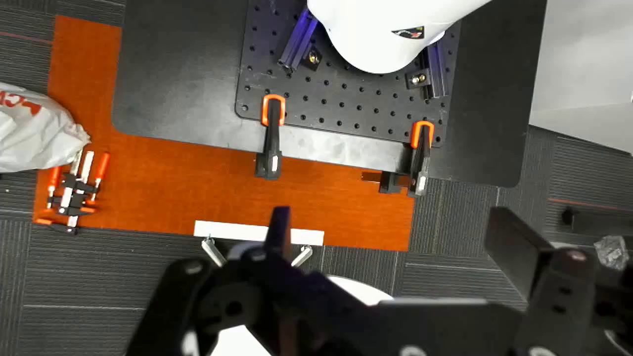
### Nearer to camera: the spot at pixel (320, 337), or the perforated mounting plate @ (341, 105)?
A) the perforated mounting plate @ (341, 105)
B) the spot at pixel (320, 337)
B

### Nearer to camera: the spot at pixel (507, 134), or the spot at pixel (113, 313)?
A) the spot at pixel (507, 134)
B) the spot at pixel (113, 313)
A

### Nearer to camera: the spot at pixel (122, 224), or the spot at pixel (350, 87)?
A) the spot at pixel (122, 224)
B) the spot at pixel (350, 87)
B

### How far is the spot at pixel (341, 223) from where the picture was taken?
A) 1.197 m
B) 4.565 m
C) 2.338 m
A

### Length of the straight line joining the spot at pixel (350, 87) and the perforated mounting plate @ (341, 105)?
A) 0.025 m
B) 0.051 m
A

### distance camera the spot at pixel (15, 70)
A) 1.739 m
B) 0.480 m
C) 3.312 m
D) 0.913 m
D

